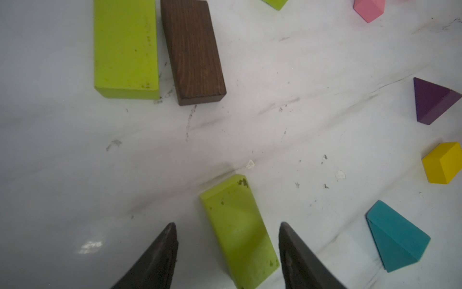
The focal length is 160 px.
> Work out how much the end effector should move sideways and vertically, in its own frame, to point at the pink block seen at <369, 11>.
16.2 cm right, 12.7 cm up
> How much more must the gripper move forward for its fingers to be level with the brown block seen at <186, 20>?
5.9 cm
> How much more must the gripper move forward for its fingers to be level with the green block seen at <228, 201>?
1.1 cm
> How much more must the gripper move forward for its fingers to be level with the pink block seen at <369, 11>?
16.0 cm
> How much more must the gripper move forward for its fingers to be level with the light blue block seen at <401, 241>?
2.5 cm
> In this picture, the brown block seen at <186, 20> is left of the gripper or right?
Left
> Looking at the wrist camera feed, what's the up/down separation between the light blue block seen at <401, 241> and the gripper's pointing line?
4.8 cm down
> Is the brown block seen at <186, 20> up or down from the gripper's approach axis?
Up
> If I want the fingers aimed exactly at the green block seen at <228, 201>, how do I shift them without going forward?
0.1 cm right, 1.3 cm up
